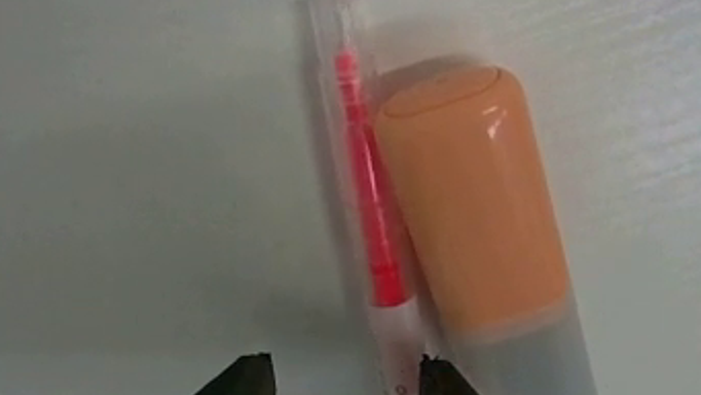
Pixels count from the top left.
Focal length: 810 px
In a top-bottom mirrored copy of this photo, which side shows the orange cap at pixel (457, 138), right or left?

right

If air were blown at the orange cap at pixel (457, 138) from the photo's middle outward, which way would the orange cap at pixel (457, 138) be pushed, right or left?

right

